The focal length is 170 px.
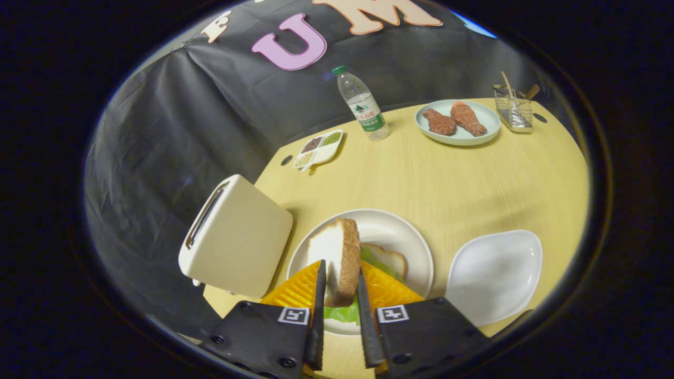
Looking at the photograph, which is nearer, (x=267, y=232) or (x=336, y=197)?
(x=267, y=232)

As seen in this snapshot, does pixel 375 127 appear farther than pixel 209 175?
No

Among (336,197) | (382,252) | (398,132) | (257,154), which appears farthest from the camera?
(257,154)

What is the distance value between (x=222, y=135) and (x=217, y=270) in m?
0.749

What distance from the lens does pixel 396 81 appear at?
420 millimetres

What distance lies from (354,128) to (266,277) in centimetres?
51.7

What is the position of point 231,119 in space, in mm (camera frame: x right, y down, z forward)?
(-537, -428, 637)

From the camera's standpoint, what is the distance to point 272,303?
0.074 meters

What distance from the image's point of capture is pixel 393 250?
20.6cm

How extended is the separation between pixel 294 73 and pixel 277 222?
613mm

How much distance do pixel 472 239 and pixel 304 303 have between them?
0.684ft

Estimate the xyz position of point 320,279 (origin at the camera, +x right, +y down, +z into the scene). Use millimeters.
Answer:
(-15, 67, 108)

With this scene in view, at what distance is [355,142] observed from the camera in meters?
0.453

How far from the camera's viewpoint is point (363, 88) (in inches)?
11.79

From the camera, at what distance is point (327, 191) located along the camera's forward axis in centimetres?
36.8

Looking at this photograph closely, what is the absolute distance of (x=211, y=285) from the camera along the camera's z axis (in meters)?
0.173

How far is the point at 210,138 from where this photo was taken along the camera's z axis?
59.2cm

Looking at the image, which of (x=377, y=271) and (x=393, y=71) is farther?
(x=393, y=71)

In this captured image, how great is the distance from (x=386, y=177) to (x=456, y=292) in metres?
0.250

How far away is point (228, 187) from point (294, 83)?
0.567 meters

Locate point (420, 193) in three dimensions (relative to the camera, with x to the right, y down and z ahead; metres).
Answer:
(0.125, -0.004, 0.254)

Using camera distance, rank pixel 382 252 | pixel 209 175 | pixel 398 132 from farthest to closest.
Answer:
pixel 209 175 > pixel 398 132 > pixel 382 252

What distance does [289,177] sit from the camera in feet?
1.651
